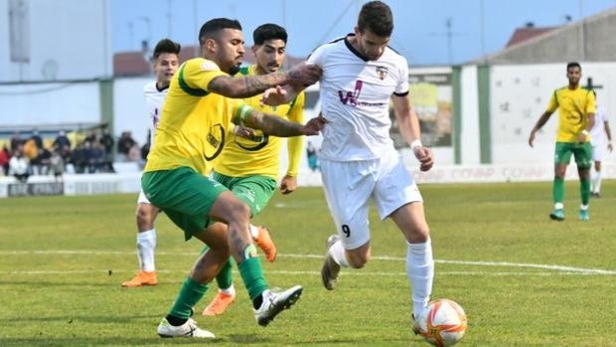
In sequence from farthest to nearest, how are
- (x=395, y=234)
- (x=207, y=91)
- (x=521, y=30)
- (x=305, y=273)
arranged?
(x=521, y=30), (x=395, y=234), (x=305, y=273), (x=207, y=91)

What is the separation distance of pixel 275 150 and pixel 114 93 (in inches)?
1822

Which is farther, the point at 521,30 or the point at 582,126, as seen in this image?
the point at 521,30

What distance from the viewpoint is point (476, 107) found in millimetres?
55625

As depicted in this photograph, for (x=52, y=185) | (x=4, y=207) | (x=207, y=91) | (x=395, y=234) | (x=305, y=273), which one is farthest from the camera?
(x=52, y=185)

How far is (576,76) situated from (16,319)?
12.7 m

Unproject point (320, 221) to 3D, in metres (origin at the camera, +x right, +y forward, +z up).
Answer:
(0.24, 25.30, -0.92)

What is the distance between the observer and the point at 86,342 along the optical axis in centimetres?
952

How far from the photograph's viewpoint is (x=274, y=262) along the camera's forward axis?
53.3 feet

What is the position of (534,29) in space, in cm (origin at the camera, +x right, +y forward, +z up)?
(1025, 5953, 653)

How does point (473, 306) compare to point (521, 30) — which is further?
point (521, 30)

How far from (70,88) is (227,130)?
4888 centimetres

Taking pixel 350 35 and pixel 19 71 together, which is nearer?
pixel 350 35

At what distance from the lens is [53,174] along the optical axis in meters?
50.0

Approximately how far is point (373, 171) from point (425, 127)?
45326mm

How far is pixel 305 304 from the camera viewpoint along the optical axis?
11.5 metres

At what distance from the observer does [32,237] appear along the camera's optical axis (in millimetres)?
23141

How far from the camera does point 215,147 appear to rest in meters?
9.51

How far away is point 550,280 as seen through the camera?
12.8 meters

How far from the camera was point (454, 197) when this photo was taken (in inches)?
1361

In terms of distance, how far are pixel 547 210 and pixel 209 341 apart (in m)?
17.2

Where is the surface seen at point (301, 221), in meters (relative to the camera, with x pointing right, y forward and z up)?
(-0.13, 25.56, -0.93)

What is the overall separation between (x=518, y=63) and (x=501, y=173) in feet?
32.5
